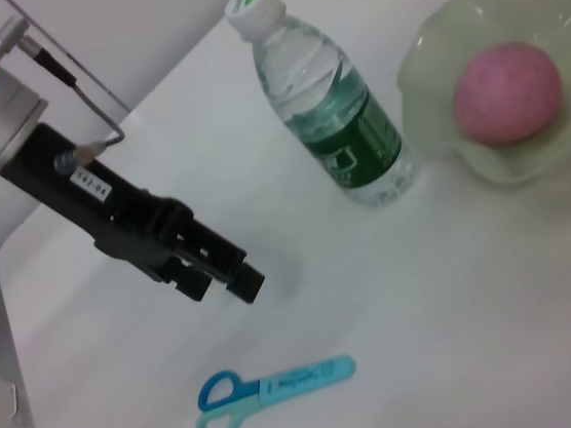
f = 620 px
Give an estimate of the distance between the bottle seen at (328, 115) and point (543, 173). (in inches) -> Around 5.4 in, point to point.
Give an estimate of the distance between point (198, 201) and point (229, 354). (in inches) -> Around 7.4 in, point to point.
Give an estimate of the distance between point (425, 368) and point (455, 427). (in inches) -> Around 1.5 in, point to point.
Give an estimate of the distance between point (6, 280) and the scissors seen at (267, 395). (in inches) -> Around 18.0 in, point to point.
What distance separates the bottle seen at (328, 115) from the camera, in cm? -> It's roughly 39.0 cm from the lens.
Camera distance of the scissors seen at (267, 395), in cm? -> About 40.2 cm from the camera.
